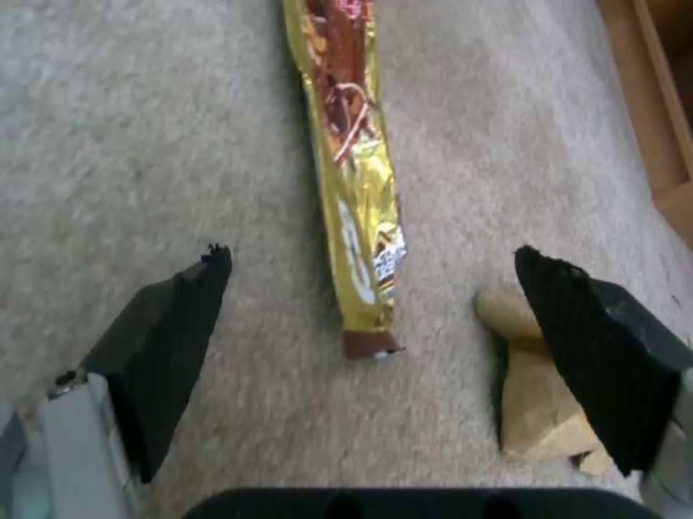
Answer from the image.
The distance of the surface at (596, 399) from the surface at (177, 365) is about eleven centimetres.
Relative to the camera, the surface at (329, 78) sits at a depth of eighteen centimetres.
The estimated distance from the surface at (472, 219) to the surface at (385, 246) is ten centimetres.
